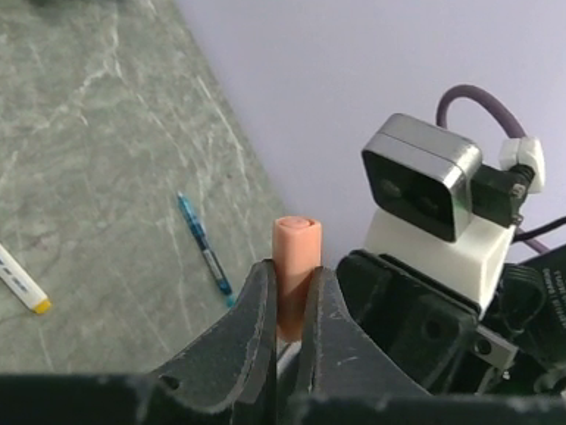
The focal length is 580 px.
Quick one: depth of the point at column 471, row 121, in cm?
The camera is 67.5 centimeters from the point at column 471, row 121.
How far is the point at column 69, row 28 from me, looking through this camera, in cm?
Looks like 52.9 centimeters.
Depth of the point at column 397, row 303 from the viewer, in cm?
22.5 centimeters.
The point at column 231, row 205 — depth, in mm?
The point at column 231, row 205 sits about 635 millimeters away.
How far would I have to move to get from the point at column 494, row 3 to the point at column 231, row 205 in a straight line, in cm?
About 37.4 centimeters.
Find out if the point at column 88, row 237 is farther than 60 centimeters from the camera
nope
